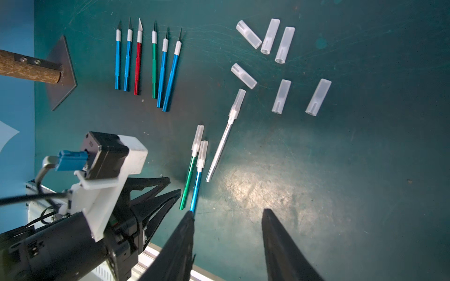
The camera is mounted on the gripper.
Estimate the left/right move needed to align the gripper with the whitish protective cap at [324, 85]. (Unit: cm) Roughly is fine. Format: JSON Positive means left. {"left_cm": -12}
What distance is the whitish protective cap at [324, 85] from the camera at? (Unit: cm) Roughly is fine. Format: JSON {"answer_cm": 19}
In the gripper's own coordinates, how far up or down is the whitish protective cap at [324, 85] from its approach axis? (Unit: cm) Roughly is fine. Format: JSON Positive means up. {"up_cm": 5}
